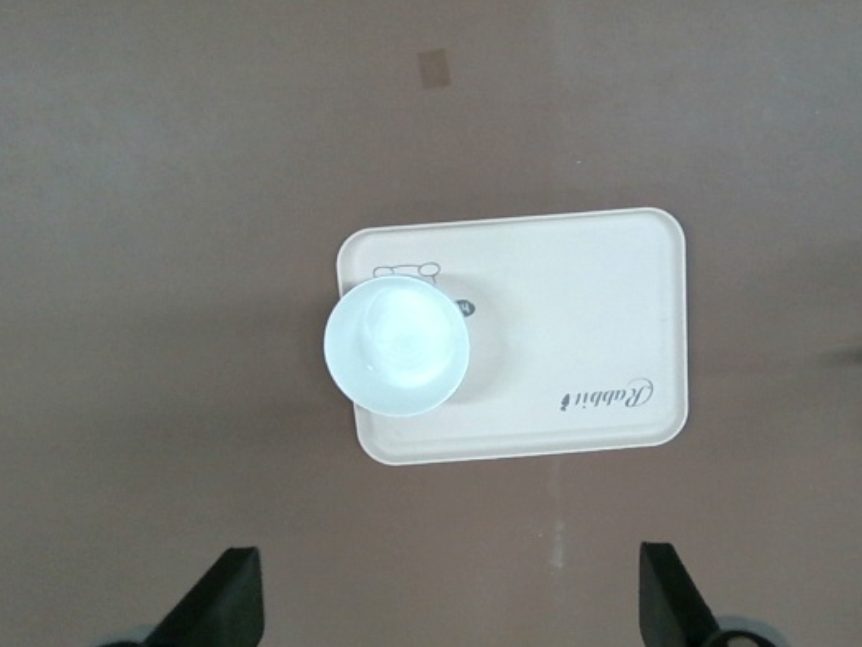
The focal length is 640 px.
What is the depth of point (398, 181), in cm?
55.5
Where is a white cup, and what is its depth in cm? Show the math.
Position in the image: (395, 336)
Edge pixels: (324, 345), (468, 345)
Size in pixels = 468 - 324 = 144 px
Physical size ~ 11.8 cm
Distance = focal length * physical size / size in pixels = 640 * 11.8 / 144 = 52.4 cm
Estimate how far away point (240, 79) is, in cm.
53.8
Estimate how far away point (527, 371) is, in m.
0.59
